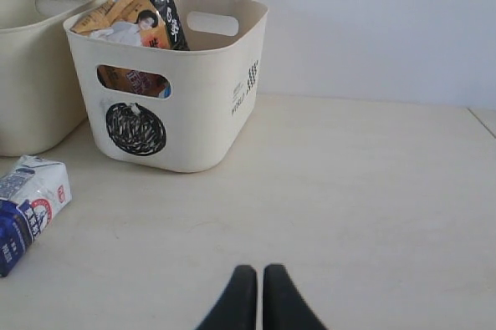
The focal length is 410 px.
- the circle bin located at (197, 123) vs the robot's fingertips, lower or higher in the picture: higher
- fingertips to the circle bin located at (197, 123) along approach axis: 12.4 inches
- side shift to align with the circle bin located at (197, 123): 2.6 inches left
